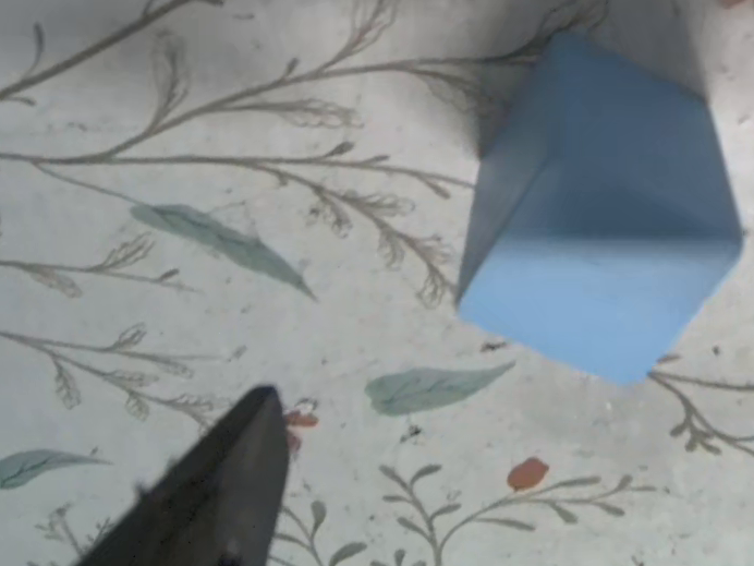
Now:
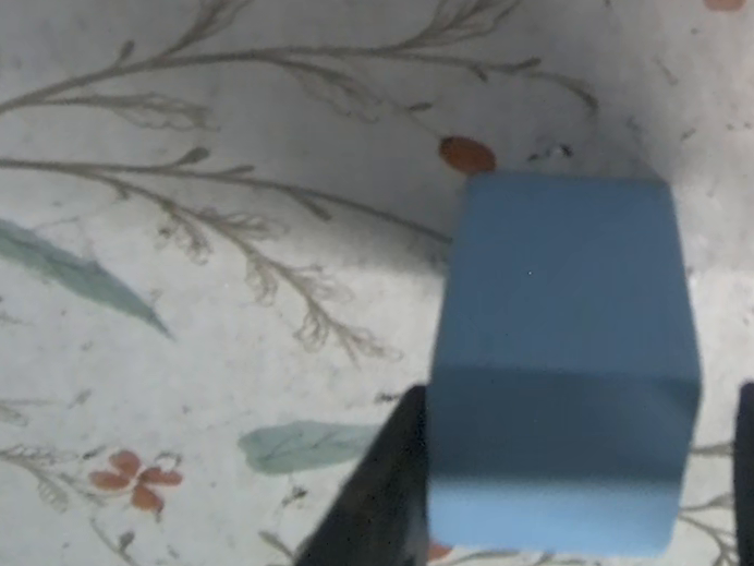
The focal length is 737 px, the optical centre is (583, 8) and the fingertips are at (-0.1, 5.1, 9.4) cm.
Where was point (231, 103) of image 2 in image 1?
[373, 104]
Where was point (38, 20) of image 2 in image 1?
[223, 43]
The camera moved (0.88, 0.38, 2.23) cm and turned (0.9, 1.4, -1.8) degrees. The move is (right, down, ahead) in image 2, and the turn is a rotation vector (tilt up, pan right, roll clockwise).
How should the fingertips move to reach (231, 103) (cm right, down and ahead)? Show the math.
Match in image 1: (373, 104)
Lens distortion: small
Without the rotation = (373, 104) rotated by (-0.9, -1.4, 1.8) degrees = (350, 110)
Parallax in x = 350 - 231 = 119 px
Pixels from centre = 350 - 583 = -233 px
Depth = (focal length · move right - pixels from centre · move ahead) / parallax = (737 · 0.88 - (-233) · 2.23) / 119 = (648.56 - (-519.59)) / 119 = 1168.15 / 119 = 9.8 cm
Right of the camera = (x - centre x) · depth / focal length = (231 - 583) · 9.8 / 737 = -4.7 cm
Down from the camera = (y - centre y) · depth / focal length = (103 - 8) · 9.8 / 737 = 1.3 cm
From the fingertips = (right, down, depth) - fingertips = (-4.7, 1.3, 9.8) - (-0.1, 5.1, 9.4) = (-4.6, -3.8, 0.4) cm
Is that point where the fingertips would close? no
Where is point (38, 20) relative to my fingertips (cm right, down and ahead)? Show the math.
Match in image 1: (223, 43)
Lens distortion: small
Without the rotation = (223, 43) rotated by (-0.9, -1.4, 1.8) degrees = (199, 43)
Parallax in x = 199 - 38 = 161 px
Pixels from centre = 199 - 583 = -384 px
Depth = (focal length · move right - pixels from centre · move ahead) / parallax = (737 · 0.88 - (-384) · 2.23) / 161 = (648.56 - (-856.32)) / 161 = 1504.88 / 161 = 9.3 cm
Right of the camera = (x - centre x) · depth / focal length = (38 - 583) · 9.3 / 737 = -6.9 cm
Down from the camera = (y - centre y) · depth / focal length = (20 - 8) · 9.3 / 737 = 0.2 cm
From the fingertips = (right, down, depth) - fingertips = (-6.9, 0.2, 9.3) - (-0.1, 5.1, 9.4) = (-6.8, -4.9, -0.1) cm
Is that point where the fingertips would close? no
